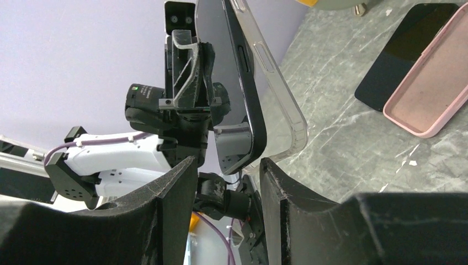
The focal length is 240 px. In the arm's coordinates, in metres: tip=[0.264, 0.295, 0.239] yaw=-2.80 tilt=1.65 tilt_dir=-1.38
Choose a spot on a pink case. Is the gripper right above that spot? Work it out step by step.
Pink case: pixel (429, 96)
Going straight down, the gripper lands at: (239, 165)
Error right in the image ≈ 0.074 m
Error up in the image ≈ 0.135 m
Image right, in the arm's axes = (cos(yaw), sin(yaw)) = (cos(-2.80), sin(-2.80)) = (-0.942, -0.335)
Image up, in the arm's axes = (-sin(yaw), cos(yaw)) = (0.335, -0.942)
Move = error right × image right + error up × image up = 0.074 × (-0.942, -0.335) + 0.135 × (0.335, -0.942) = (-0.024, -0.152) m
Goal = tip + move = (0.264, 0.295) + (-0.024, -0.152) = (0.240, 0.143) m
Length of the move = √((-0.024)² + (-0.152)²) = 0.154 m
Lined up (within 0.02 m)? 0.154 ≥ 0.02, so no
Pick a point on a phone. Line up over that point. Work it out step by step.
Phone: pixel (426, 19)
Going straight down, the gripper lands at: (239, 165)
Error right in the image ≈ 0.136 m
Error up in the image ≈ 0.229 m
Image right, in the arm's axes = (cos(yaw), sin(yaw)) = (cos(-2.80), sin(-2.80)) = (-0.942, -0.335)
Image up, in the arm's axes = (-sin(yaw), cos(yaw)) = (0.335, -0.942)
Move = error right × image right + error up × image up = 0.136 × (-0.942, -0.335) + 0.229 × (0.335, -0.942) = (-0.051, -0.261) m
Goal = tip + move = (0.264, 0.295) + (-0.051, -0.261) = (0.213, 0.034) m
Length of the move = √((-0.051)² + (-0.261)²) = 0.266 m
Lined up to begin with (within 0.02 m)? 0.266 ≥ 0.02, so no
